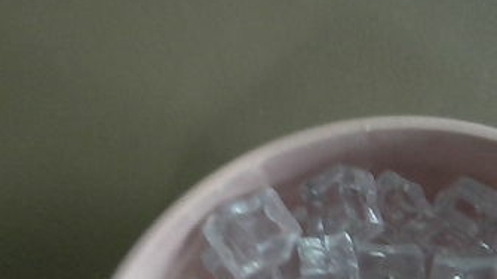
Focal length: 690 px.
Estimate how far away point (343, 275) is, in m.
0.239
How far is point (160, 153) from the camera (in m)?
0.298
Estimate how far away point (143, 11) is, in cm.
29.7
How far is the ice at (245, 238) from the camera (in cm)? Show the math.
True size ≈ 2.9 cm
Endpoints: (218, 256), (288, 211)
Size in pixels = √((288 − 218)² + (256 − 211)²) = 83 px
Distance from the camera = focal length × true size ÷ size in pixels = 690 × 2.9 ÷ 83 = 24.1 cm
